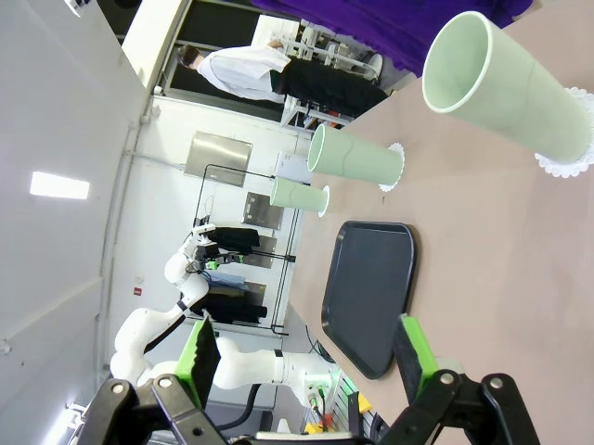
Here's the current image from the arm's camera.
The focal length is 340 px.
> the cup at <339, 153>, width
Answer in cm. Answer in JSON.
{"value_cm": 7.2}
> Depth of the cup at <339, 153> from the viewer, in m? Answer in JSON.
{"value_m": 0.566}
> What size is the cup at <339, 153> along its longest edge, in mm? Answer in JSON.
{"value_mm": 176}
